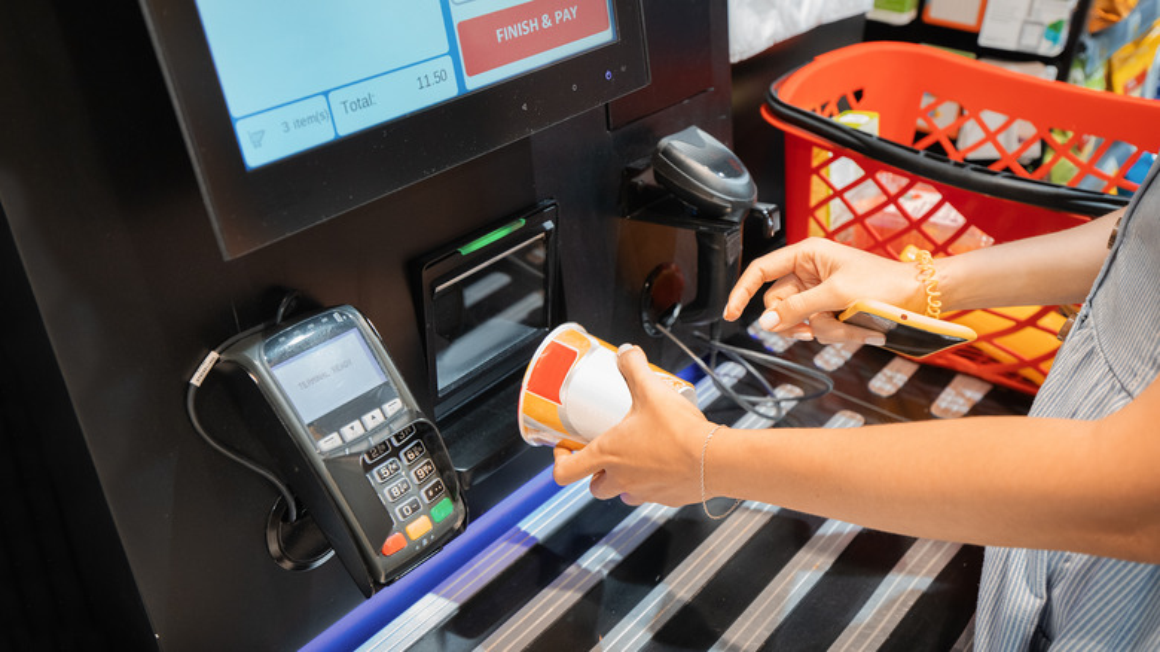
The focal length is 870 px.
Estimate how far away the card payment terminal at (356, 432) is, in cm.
62.6
